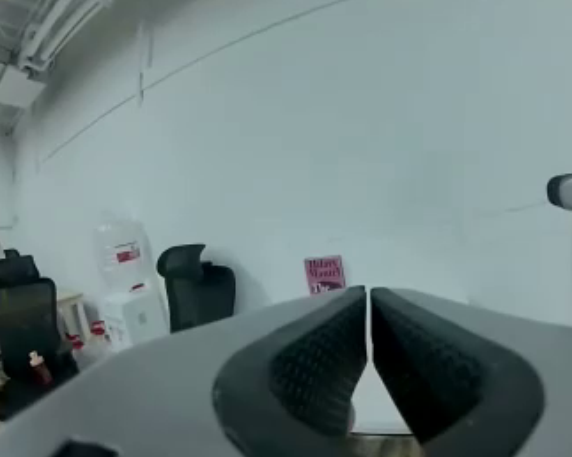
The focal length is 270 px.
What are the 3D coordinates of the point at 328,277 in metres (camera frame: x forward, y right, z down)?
(1.166, 0.175, 0.211)

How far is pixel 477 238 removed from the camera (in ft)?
2.759

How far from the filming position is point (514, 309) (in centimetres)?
81.4

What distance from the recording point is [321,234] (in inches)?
45.91

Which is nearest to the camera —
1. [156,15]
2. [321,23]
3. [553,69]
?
[553,69]

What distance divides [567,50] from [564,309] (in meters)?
1.047

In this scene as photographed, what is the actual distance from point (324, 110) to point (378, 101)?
0.237 metres

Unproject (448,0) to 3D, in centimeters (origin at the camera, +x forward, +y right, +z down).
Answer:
(67.4, 61.6, -90.3)

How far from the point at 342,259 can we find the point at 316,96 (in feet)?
2.347

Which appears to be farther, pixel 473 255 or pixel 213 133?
pixel 213 133

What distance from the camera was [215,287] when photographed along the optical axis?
1.367m

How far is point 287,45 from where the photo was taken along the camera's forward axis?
3.563 ft

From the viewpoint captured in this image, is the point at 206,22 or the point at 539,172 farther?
the point at 206,22

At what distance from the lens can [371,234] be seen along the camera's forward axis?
1.053 metres

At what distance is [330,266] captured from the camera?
1.153 m

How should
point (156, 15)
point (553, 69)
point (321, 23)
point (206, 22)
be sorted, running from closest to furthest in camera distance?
1. point (553, 69)
2. point (321, 23)
3. point (206, 22)
4. point (156, 15)

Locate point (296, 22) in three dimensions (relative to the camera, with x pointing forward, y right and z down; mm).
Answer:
(1041, -4, -965)

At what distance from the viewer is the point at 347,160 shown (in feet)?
3.422

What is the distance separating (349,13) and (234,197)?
3.422 ft

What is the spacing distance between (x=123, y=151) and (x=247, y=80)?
48.00 inches

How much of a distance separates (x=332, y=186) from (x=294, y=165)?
0.657ft

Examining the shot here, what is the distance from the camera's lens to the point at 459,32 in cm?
69.3
